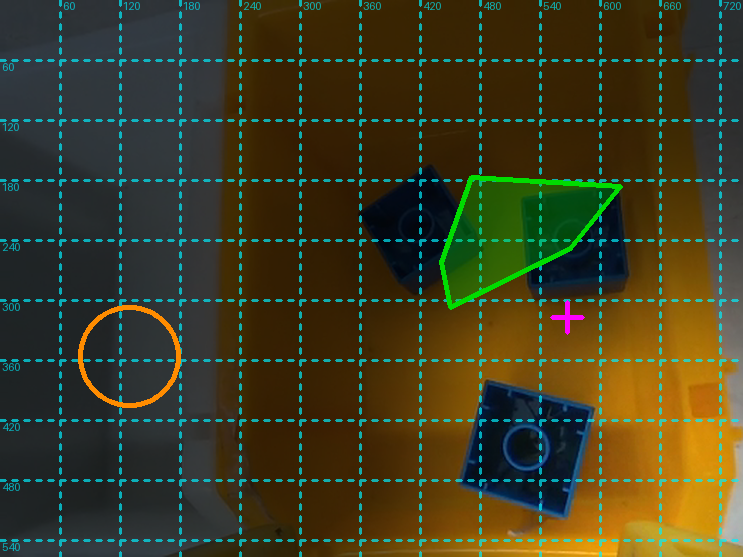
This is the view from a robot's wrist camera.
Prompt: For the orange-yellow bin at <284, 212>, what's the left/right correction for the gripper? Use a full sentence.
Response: The lateral shift required before the jaws line up with the orange-yellow bin at <284, 212> is 0.05m left.

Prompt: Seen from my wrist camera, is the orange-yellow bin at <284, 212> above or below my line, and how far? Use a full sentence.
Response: Relative to where the jaws point in the wrist view, the orange-yellow bin at <284, 212> is 0.03m up.

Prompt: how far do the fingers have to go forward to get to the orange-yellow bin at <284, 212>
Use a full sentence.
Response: Along the tool axis, the orange-yellow bin at <284, 212> sits beyond the tool tip by 0.10m.

